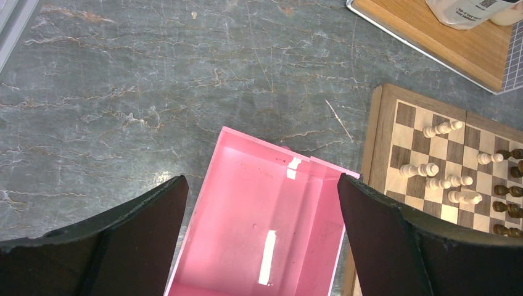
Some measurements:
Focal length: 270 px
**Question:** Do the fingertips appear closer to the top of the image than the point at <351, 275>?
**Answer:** yes

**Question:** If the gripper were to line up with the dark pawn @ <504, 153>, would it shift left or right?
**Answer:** right

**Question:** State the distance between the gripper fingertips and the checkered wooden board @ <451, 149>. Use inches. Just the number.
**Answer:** 13.8

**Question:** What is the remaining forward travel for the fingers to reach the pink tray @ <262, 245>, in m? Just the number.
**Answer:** 0.031

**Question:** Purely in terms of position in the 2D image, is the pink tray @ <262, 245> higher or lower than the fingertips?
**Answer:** lower

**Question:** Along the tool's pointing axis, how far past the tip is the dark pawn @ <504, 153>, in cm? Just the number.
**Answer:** 16.7

